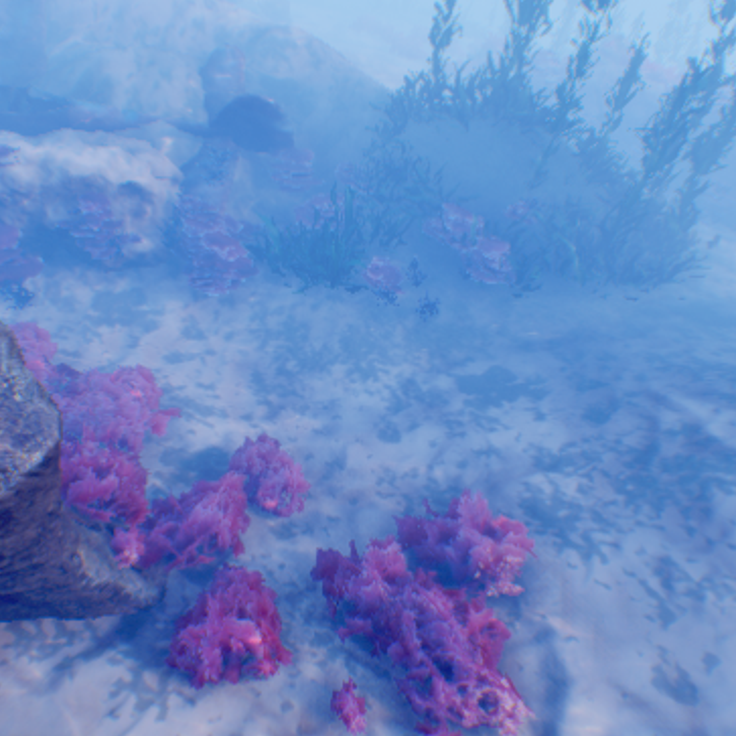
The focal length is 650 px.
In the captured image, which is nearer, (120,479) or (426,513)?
(120,479)

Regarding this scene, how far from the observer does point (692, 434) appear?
9475 mm

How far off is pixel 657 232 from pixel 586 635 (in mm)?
12260

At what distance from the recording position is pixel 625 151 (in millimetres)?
23849

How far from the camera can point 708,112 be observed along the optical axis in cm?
2234

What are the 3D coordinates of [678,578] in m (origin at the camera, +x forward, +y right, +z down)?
(7.50, 3.53, 2.41)

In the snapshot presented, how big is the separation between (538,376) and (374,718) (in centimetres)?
737

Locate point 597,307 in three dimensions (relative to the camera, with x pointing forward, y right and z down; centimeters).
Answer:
(1372, 475, -125)

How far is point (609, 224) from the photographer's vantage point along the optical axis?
1536 centimetres

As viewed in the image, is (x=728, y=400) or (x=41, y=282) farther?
(x=41, y=282)

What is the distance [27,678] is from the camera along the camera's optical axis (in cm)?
523

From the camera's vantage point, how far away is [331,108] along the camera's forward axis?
17466mm

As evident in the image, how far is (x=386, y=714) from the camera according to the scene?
5.84 metres

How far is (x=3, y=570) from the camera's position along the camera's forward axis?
5.30 m

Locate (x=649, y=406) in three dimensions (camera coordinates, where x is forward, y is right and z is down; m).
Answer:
(10.39, 4.43, 0.62)

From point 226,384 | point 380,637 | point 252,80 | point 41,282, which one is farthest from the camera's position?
point 252,80

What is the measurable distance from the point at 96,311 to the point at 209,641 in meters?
9.10

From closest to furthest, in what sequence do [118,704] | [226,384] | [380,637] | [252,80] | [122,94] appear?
[118,704]
[380,637]
[226,384]
[122,94]
[252,80]

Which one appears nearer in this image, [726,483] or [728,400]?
[726,483]

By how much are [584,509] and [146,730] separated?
5988mm

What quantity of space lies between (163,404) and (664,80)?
2500 centimetres

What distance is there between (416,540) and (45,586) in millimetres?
4213

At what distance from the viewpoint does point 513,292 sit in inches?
560
